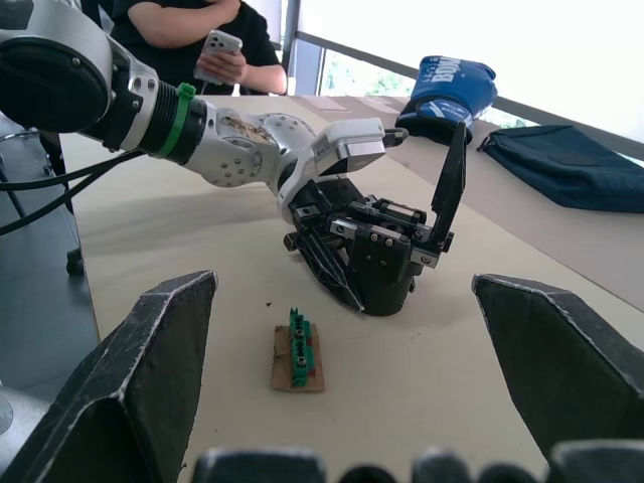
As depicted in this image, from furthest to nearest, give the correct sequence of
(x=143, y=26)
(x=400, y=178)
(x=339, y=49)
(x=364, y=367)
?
1. (x=339, y=49)
2. (x=143, y=26)
3. (x=400, y=178)
4. (x=364, y=367)

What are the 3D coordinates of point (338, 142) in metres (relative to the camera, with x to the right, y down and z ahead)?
(0.010, -0.062, 0.257)

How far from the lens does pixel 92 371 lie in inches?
2.37

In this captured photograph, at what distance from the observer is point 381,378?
0.756 feet

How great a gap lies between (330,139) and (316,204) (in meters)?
0.052

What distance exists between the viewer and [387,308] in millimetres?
275

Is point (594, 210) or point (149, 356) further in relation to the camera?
point (594, 210)

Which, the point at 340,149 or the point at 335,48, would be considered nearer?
the point at 340,149

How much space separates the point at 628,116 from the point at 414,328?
79.0cm

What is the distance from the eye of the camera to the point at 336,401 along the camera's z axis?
8.37 inches

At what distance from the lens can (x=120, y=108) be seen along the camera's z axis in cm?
26.7

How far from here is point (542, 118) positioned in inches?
34.99

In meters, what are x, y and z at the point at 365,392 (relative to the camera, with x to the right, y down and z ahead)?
(0.024, 0.086, 0.221)

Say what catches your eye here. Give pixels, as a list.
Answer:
- phone [222, 42]

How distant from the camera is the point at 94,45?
234 millimetres

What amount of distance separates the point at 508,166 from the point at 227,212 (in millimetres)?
446

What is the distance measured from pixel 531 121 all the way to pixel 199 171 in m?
0.850

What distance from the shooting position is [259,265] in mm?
310
